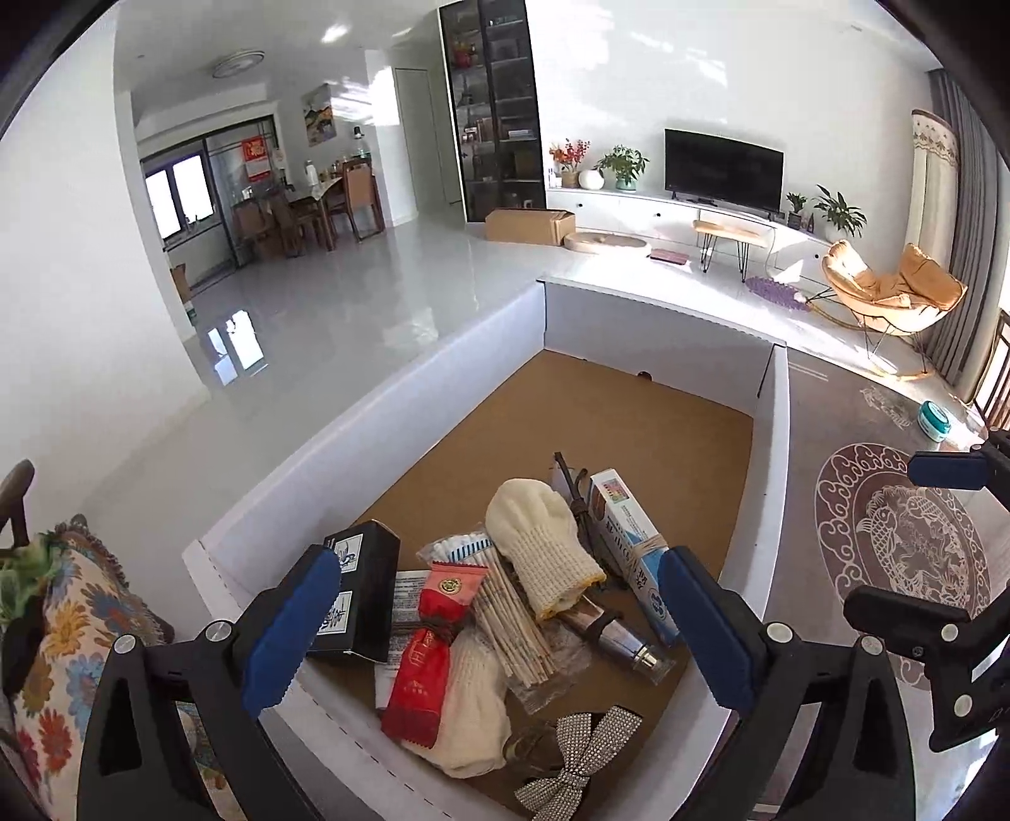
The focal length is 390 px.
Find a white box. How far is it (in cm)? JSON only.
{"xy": [320, 489], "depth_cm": 29.5}
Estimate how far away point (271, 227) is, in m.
3.590
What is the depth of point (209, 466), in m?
1.284
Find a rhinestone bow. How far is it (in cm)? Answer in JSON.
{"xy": [587, 751], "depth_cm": 16.3}
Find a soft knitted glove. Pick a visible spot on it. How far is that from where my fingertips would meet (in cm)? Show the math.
Where the fingertips would meet: at (494, 540), depth ≈ 13.1 cm
Soft knitted glove: at (531, 525), depth ≈ 29.4 cm
Forward = object depth - fingertip depth = 29.4 - 13.1 = 16.3 cm
Right of the fingertips ≈ 2.8 cm
Down from the fingertips ≈ 3.2 cm
Straight-line distance = √(forward² + right² + down²) = √(16.3² + 2.8² + 3.2²) = 16.8 cm
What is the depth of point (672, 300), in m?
1.786
